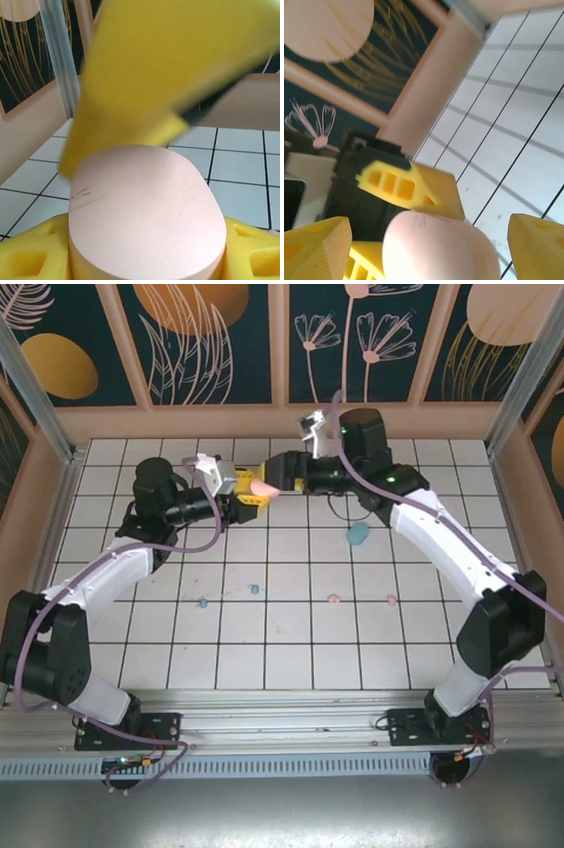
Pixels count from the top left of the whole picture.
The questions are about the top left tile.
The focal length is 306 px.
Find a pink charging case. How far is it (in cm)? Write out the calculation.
Pixel: (146, 219)
Endpoints: (69, 226), (225, 226)
Size in pixels = 225 - 69 = 156 px
Actual size ≈ 3.6 cm
Distance from the camera = focal length × actual size / size in pixels = 306 × 3.6 / 156 = 7.1 cm
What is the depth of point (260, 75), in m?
0.696
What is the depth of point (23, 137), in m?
0.698
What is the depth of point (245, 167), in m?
0.578
